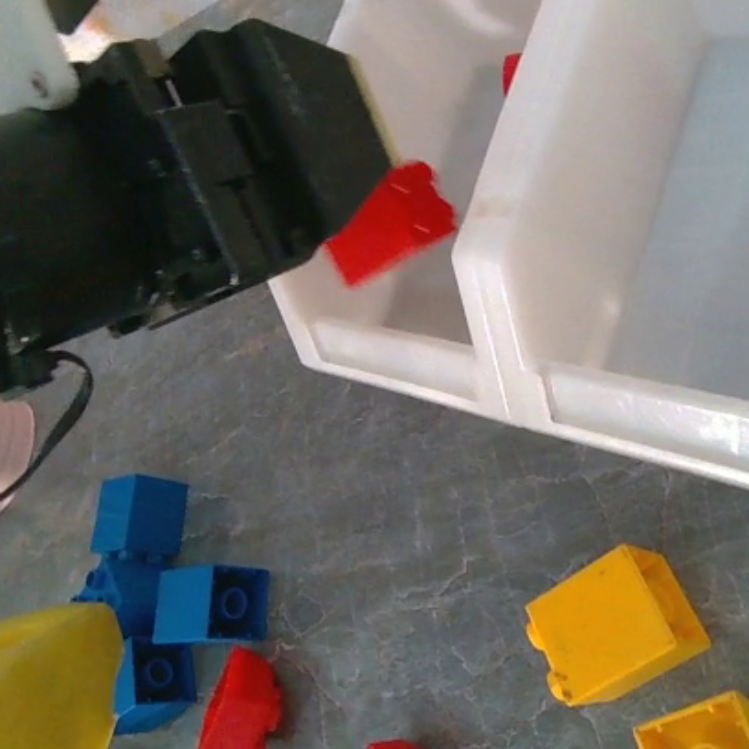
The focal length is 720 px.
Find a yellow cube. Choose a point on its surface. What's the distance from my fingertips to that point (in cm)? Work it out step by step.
Where the fingertips would meet: pixel (483, 638), depth ≈ 9.3 cm
Yellow cube: pixel (617, 623), depth ≈ 20.5 cm
Forward = object depth - fingertip depth = 20.5 - 9.3 = 11.2 cm
Right of the fingertips ≈ 3.9 cm
Down from the fingertips ≈ 3.8 cm
Total distance = sqrt(forward^2 + right^2 + down^2) = sqrt(11.2^2 + 3.9^2 + 3.8^2) = 12.5 cm
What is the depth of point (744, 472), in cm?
19.5
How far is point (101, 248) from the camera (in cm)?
17.1
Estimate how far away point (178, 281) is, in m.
0.186
